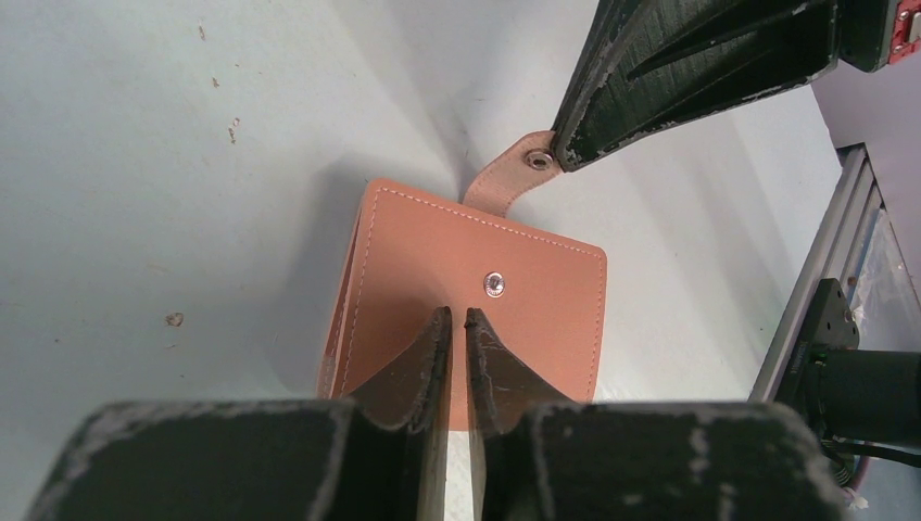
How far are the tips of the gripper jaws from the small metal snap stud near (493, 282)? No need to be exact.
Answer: ~2 cm
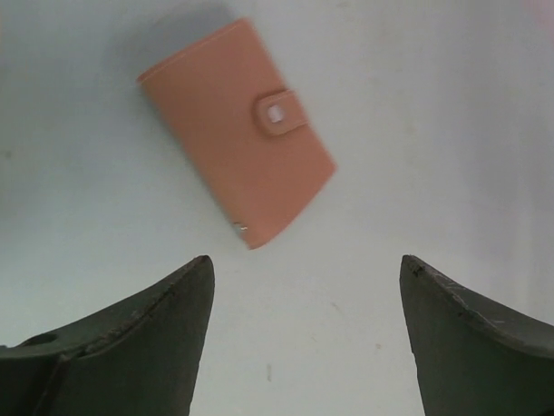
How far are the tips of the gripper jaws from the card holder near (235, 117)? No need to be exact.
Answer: ~10 cm
